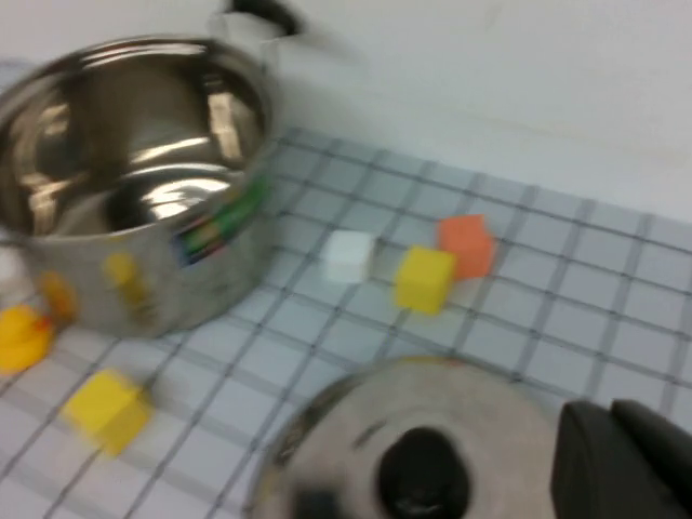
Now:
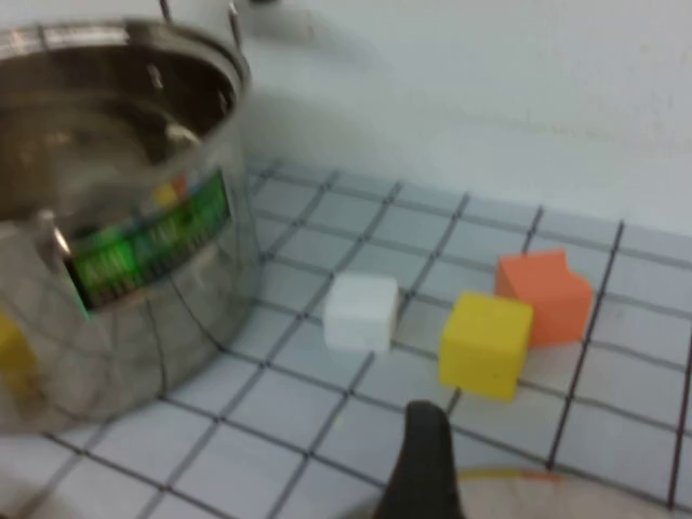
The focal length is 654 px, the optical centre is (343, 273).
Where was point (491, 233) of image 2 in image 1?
[443, 193]
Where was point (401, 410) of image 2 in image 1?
[370, 320]
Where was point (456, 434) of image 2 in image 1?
[403, 335]
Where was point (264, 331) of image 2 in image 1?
[285, 267]
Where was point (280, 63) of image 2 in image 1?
[292, 63]
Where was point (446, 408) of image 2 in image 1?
[395, 320]
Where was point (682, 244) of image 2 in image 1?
[574, 204]
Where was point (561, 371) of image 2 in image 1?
[473, 296]
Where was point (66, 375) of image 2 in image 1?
[170, 302]
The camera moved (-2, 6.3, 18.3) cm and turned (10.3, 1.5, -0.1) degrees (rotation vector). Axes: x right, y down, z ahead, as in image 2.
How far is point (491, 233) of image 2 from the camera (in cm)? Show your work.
Same point in image 1: (443, 193)
Lens distortion: small
Corrected for the turn = (443, 193) rotated by (-10.3, -1.5, 0.1) degrees = (425, 311)
Parallax in y = 311 − 233 = 78 px
Pixels from centre = 311 − 273 = 38 px
Depth = (focal length × move down − pixels from centre × move ahead) / parallax = (654 × 6.3 − 38 × 18.3) / 78 = (4120.2 − 695.4) / 78 = 3424.8 / 78 = 43.9 cm
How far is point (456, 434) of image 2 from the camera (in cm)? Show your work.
Same point in image 1: (403, 335)
Lens distortion: small
Corrected for the turn = (403, 335) rotated by (-10.3, -1.5, 0.1) degrees = (387, 457)
Parallax in x = 387 − 456 = -69 px
Pixels from centre = 387 − 343 = 44 px
Depth = (focal length × move right − pixels from centre × move ahead) / parallax = (654 × (-2) − 44 × 18.3) / (-69) = (-1308 − 805.2) / (-69) = -2113.2 / (-69) = 30.6 cm
